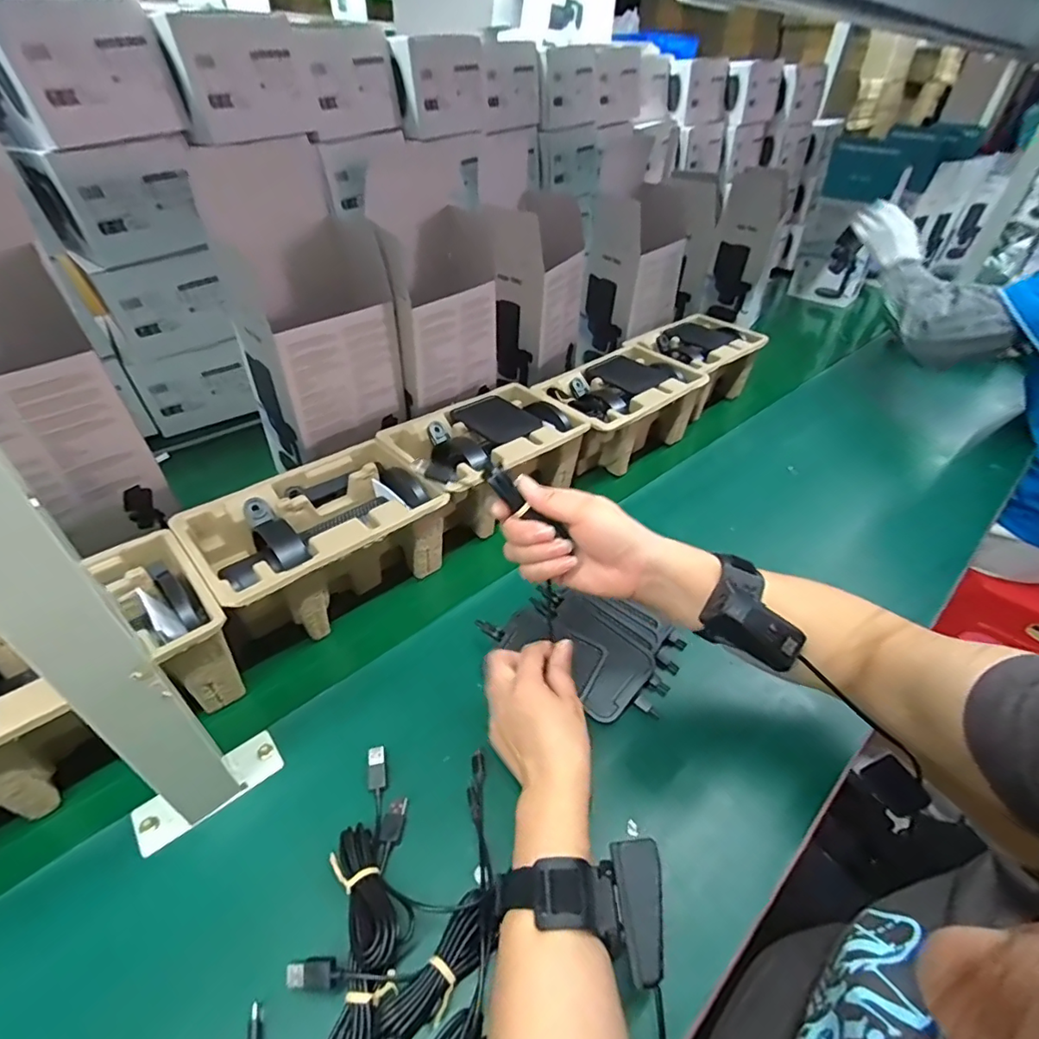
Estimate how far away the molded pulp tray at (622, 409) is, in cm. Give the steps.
Endpoints: (584, 439), (709, 381)
Physical span ≈ 20.5 cm
Span in the image = √((709 − 584)² + (439 − 381)²) = 138 px
Focal length ≈ 520 px
Distance = focal length × physical span / span in the image = 520 × 20.5 / 138 = 77.2 cm
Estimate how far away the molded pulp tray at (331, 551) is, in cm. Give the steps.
Endpoints: (211, 590), (450, 498)
Physical span ≈ 26.9 cm
Span in the image = √((450 − 211)² + (590 − 498)²) = 256 px
Distance = focal length × physical span / span in the image = 520 × 26.9 / 256 = 54.6 cm
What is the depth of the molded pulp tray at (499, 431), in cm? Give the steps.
Endpoints: (377, 437), (588, 424)
Physical span ≈ 26.5 cm
Span in the image = √((588 − 377)² + (437 − 424)²) = 211 px
Distance = focal length × physical span / span in the image = 520 × 26.5 / 211 = 65.3 cm
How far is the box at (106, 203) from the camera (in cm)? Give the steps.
Endpoints: (7, 151), (205, 242)
Physical span ≈ 26.7 cm
Span in the image = √((205 − 7)² + (242 − 151)²) = 218 px
Distance = focal length × physical span / span in the image = 520 × 26.7 / 218 = 63.7 cm
